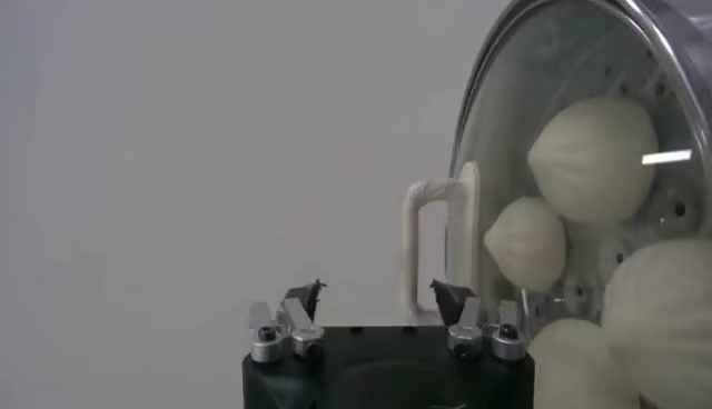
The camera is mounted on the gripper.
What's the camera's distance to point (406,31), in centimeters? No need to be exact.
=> 55 cm
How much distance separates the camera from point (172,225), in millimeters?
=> 537 mm
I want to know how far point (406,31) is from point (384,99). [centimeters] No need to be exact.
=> 11 cm
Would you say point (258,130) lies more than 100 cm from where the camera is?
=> No
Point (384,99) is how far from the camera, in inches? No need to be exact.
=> 22 in
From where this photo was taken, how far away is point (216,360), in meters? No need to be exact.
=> 0.53 m
